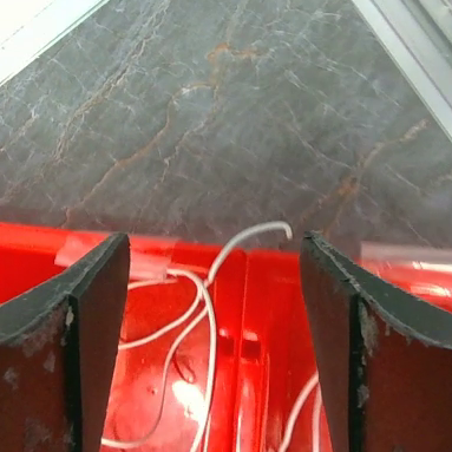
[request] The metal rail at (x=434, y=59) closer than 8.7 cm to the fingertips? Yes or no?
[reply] No
